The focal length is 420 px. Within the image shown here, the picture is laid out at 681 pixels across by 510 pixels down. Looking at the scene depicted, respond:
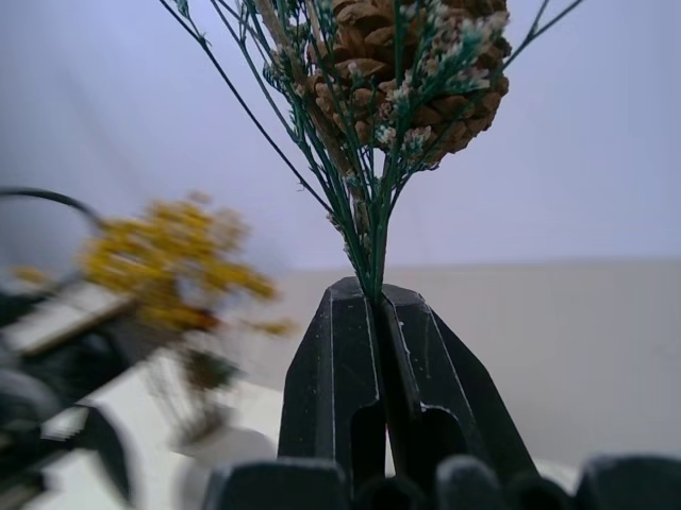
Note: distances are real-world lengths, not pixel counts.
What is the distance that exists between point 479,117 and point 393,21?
0.090ft

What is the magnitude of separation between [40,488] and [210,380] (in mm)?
120

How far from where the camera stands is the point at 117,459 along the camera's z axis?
198mm

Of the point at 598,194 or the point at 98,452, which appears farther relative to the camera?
the point at 598,194

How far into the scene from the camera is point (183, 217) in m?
0.319

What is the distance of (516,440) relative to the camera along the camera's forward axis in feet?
0.194

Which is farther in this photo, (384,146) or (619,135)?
(619,135)

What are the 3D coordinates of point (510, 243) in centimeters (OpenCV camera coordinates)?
(28.4, -1.9, 68.7)

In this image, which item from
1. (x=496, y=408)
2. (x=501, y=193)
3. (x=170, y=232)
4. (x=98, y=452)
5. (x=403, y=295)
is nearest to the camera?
(x=496, y=408)

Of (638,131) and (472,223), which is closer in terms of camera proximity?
(638,131)

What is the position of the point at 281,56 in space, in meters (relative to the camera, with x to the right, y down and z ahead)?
(-0.013, -0.045, 0.095)

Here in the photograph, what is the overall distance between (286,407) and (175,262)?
0.857ft

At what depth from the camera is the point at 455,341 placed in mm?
72

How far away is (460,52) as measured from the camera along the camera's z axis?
7.9 centimetres

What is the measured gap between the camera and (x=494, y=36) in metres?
0.084

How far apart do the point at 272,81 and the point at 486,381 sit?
0.081m

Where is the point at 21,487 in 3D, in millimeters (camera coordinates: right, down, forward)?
(-161, 119, 213)

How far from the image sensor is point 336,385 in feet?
0.204

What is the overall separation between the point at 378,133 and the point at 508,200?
63.3 cm

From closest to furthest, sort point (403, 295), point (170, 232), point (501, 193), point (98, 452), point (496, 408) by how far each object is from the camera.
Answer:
1. point (496, 408)
2. point (403, 295)
3. point (98, 452)
4. point (170, 232)
5. point (501, 193)

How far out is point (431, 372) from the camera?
0.065m

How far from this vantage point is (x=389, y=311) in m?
0.079

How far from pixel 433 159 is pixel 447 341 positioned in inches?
1.61
